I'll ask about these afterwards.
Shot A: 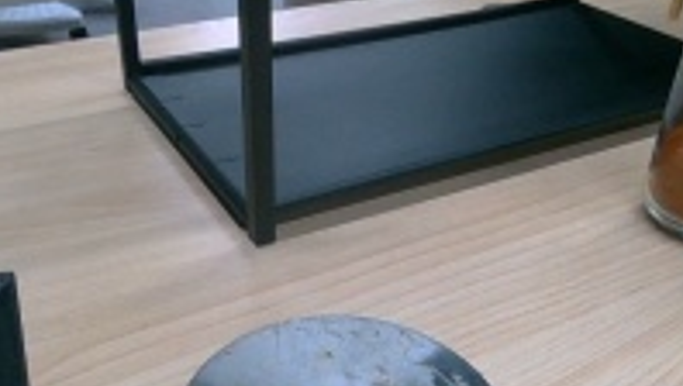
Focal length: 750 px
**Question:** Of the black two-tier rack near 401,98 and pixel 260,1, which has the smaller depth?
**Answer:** pixel 260,1

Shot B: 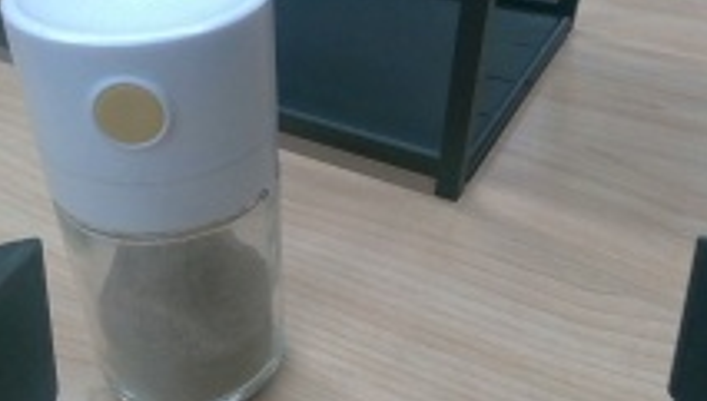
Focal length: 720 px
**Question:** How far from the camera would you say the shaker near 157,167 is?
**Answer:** approximately 16.2 cm

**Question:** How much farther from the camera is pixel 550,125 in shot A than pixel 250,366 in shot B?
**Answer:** 23.9 cm

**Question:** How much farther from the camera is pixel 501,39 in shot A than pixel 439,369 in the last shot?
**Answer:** 36.1 cm

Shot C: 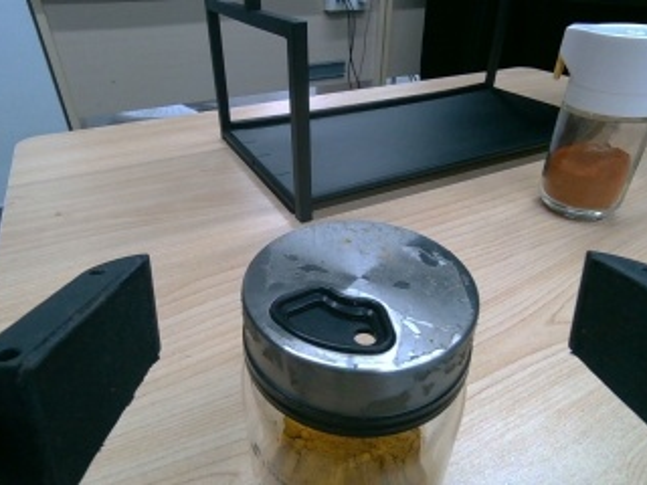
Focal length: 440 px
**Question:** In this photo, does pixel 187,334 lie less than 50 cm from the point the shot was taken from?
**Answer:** yep

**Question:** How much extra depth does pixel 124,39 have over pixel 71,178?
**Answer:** approximately 101.2 cm

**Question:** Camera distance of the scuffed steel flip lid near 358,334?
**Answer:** approximately 10.3 cm

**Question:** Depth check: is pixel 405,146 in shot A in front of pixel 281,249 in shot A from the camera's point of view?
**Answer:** nope

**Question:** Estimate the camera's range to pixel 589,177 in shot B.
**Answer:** approximately 34.8 cm

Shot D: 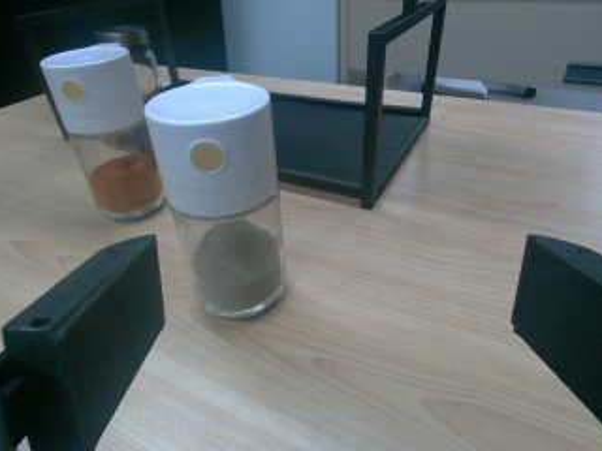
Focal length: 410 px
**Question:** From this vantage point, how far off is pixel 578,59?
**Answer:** approximately 136.0 cm

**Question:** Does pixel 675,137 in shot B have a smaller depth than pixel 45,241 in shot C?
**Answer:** nope

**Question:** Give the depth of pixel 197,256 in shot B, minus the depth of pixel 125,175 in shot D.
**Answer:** -14.6 cm

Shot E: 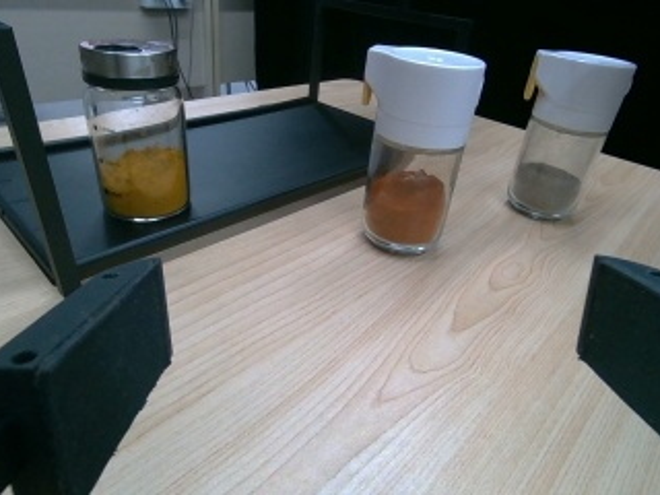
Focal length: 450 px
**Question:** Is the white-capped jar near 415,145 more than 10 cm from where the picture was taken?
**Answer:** yep

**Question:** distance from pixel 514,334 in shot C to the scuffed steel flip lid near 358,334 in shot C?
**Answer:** approximately 15.9 cm

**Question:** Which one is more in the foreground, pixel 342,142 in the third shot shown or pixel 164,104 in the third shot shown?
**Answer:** pixel 342,142 in the third shot shown

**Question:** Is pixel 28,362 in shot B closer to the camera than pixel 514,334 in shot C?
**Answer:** yep

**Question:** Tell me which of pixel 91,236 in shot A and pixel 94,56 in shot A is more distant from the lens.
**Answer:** pixel 94,56 in shot A

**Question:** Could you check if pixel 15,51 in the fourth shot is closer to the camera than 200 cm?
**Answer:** yep

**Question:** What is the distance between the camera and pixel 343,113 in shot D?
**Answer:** approximately 52.6 cm

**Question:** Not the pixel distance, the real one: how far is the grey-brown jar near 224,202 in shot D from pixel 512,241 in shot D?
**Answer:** approximately 23.3 cm

